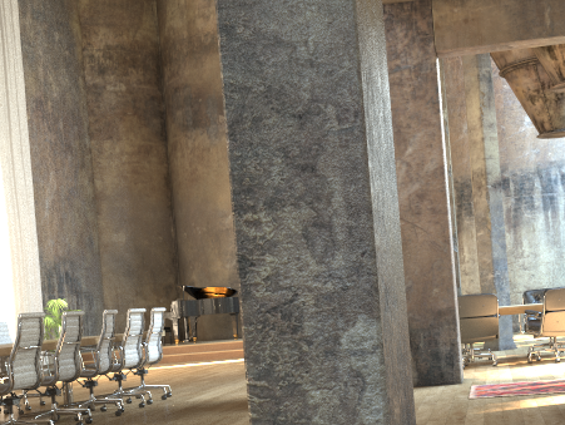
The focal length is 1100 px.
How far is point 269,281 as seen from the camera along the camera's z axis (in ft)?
11.4

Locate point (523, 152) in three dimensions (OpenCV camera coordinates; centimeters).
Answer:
(524, -129, 2417)

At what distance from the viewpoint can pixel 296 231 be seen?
137 inches

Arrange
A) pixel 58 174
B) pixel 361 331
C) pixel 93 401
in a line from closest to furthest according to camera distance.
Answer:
pixel 361 331
pixel 93 401
pixel 58 174

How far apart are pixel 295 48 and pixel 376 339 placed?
0.95 m

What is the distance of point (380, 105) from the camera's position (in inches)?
160

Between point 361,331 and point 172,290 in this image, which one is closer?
point 361,331

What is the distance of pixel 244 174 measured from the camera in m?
3.53

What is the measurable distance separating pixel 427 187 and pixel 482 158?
20.2 feet

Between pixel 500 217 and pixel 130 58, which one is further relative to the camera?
pixel 130 58

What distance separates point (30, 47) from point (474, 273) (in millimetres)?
10620

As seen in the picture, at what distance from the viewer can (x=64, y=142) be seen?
24.6 m

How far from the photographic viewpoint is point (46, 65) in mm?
24128

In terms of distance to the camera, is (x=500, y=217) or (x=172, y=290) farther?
(x=172, y=290)

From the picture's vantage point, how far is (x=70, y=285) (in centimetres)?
2398

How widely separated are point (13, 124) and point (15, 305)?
353 cm

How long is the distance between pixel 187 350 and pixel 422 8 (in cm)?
1318

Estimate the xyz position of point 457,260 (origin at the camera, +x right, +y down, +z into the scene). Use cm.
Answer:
(285, 78, 1785)

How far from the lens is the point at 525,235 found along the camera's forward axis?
2401 centimetres

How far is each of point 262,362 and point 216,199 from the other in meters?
22.1

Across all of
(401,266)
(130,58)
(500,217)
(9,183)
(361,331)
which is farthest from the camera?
(130,58)

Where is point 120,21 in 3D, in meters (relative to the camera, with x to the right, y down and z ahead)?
(-3.85, -4.49, 26.94)

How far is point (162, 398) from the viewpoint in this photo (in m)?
12.0
